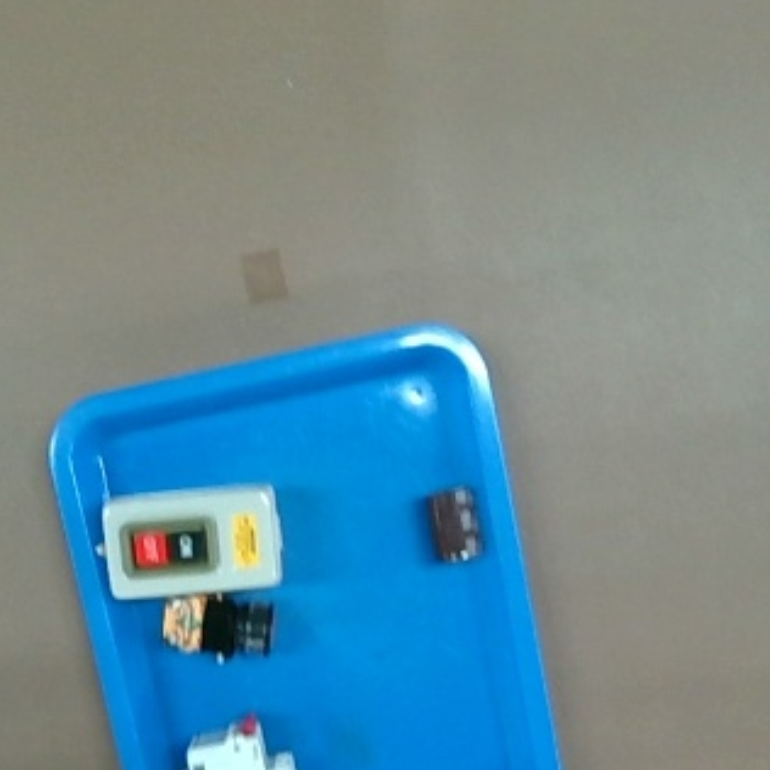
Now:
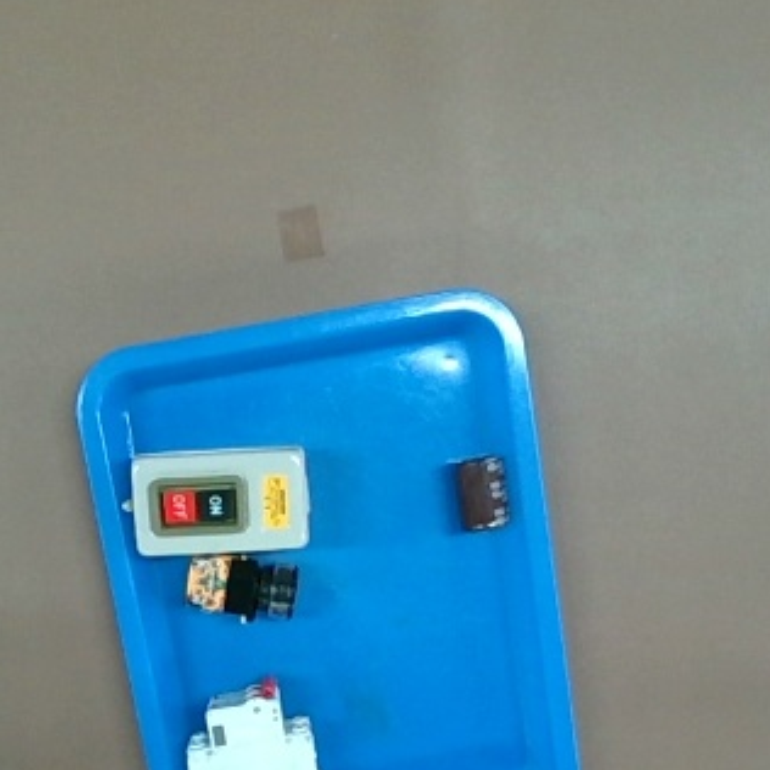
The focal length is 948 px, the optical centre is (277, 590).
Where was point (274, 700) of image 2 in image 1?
[254, 738]
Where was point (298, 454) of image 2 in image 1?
[267, 492]
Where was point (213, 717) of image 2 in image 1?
[194, 757]
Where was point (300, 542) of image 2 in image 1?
[273, 579]
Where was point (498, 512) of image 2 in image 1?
[469, 543]
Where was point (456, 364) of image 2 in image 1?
[424, 397]
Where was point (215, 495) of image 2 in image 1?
[185, 537]
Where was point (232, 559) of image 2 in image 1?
[207, 599]
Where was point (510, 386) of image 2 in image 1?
[476, 417]
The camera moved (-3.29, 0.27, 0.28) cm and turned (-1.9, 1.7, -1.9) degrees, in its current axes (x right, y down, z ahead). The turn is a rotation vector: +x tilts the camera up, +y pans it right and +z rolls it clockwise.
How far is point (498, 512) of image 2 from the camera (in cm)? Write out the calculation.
In image 1: (469, 543)
Lens distortion: small
Without the rotation = (469, 543) rotated by (1.9, -1.7, 1.9) degrees = (442, 518)
Shift in x = 442 - 498 = -56 px
Pixels from centre = 442 - 277 = 165 px
Depth = (focal length × move right - pixels from centre × move ahead) / shift = (948 × (-3.29) - 165 × 0.28) / (-56) = (-3118.92 - 46.2) / (-56) = -3165.12 / (-56) = 56.5 cm
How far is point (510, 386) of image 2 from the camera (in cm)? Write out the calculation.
In image 1: (476, 417)
Lens distortion: small
Without the rotation = (476, 417) rotated by (1.9, -1.7, 1.9) degrees = (454, 392)
Shift in x = 454 - 510 = -56 px
Pixels from centre = 454 - 277 = 177 px
Depth = (focal length × move right - pixels from centre × move ahead) / shift = (948 × (-3.29) - 177 × 0.28) / (-56) = (-3118.92 - 49.56) / (-56) = -3168.48 / (-56) = 56.6 cm
